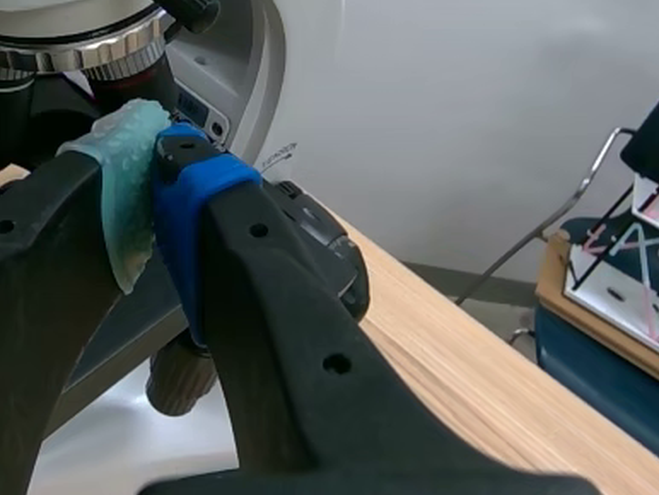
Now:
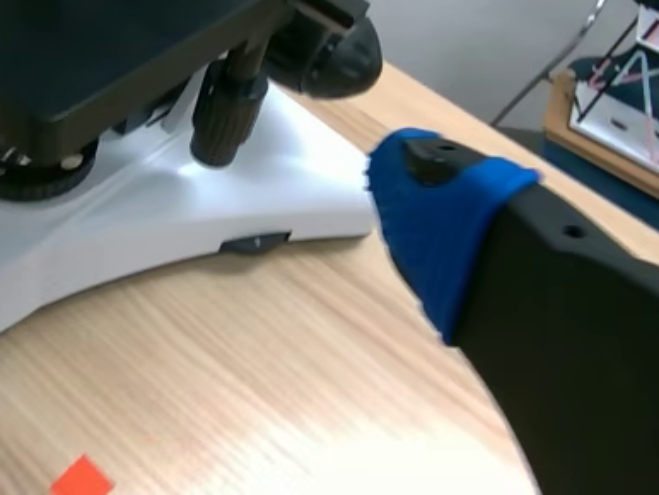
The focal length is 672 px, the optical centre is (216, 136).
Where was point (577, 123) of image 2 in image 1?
[573, 291]
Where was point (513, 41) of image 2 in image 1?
[506, 193]
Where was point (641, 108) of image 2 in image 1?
[638, 278]
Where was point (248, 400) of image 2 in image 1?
out of view
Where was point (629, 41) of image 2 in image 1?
[625, 206]
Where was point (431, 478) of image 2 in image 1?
out of view
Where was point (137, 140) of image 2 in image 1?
hidden
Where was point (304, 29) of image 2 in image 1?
hidden
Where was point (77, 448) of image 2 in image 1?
out of view
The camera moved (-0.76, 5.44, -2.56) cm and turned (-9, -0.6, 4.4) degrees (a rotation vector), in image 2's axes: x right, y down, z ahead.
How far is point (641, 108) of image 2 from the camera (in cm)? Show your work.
Match in image 1: (638, 278)
Lens distortion: too large to triangulate
Depth by eye ≈ 111.5 cm
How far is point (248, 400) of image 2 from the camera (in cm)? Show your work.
Match in image 1: out of view, so can't triangulate
Depth by eye ≈ 32.3 cm
